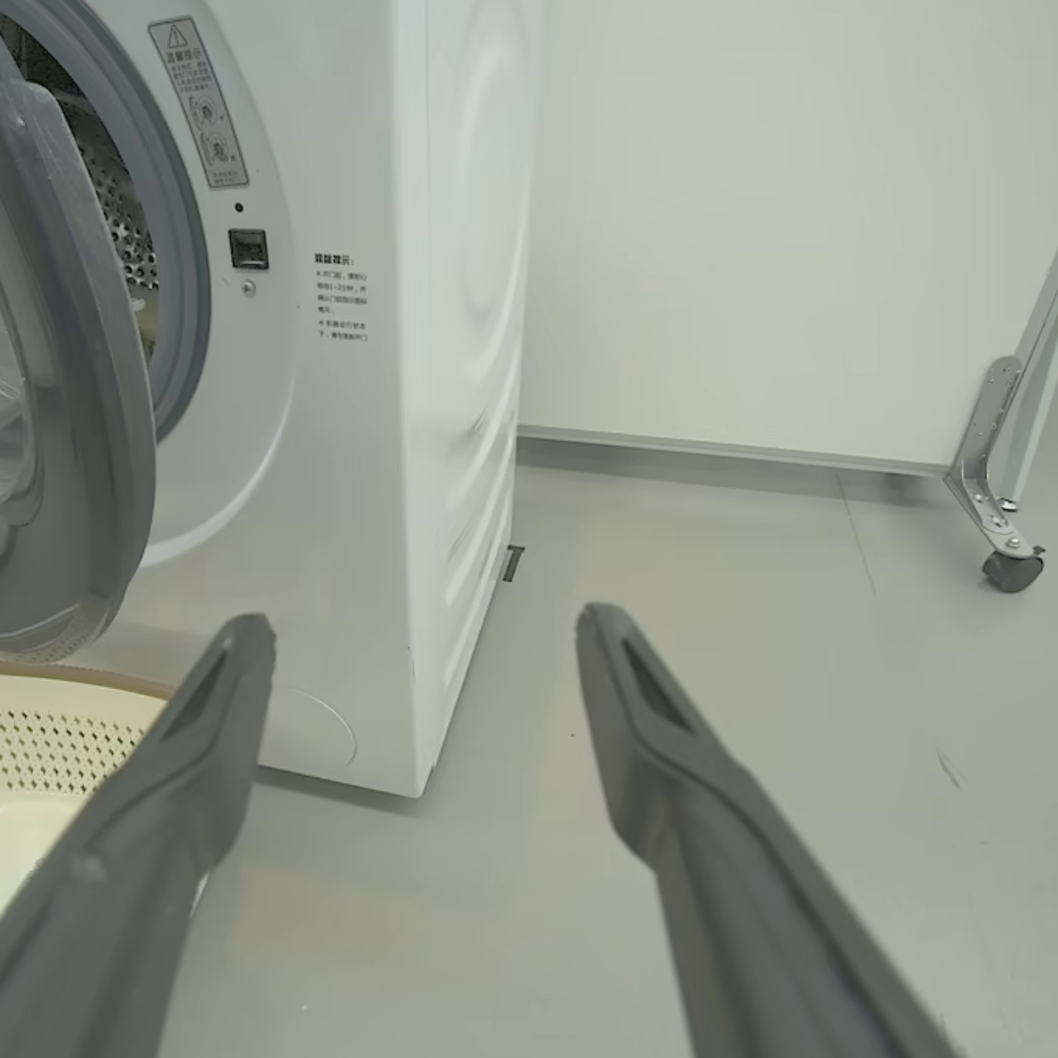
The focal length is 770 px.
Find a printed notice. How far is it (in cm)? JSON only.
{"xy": [337, 276], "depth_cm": 41.6}
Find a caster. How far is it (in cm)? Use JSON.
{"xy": [1012, 571], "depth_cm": 92.5}
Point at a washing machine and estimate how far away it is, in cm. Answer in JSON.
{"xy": [199, 238], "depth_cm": 44.5}
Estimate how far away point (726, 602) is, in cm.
93.2
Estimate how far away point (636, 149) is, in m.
0.94
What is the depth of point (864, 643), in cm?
86.5
